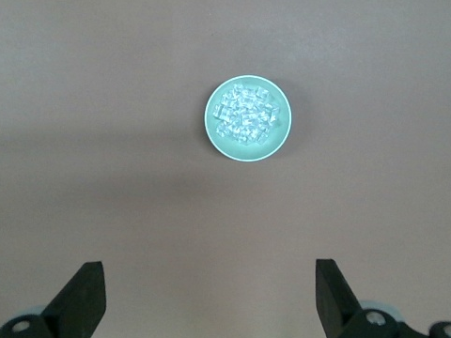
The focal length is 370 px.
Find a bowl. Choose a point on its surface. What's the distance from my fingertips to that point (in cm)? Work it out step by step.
Where the fingertips would meet: at (210, 267), depth ≈ 16.4 cm
Bowl: at (249, 154), depth ≈ 59.1 cm
Ahead = object depth - fingertip depth = 59.1 - 16.4 = 42.7 cm
Right of the fingertips ≈ 3.5 cm
Down from the fingertips ≈ -2.8 cm
Straight-line distance = √(ahead² + right² + down²) = √(42.7² + 3.5² + (-2.8)²) = 42.9 cm
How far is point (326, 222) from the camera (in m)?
0.644
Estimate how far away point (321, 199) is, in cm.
63.8
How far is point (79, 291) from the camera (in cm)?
12.5
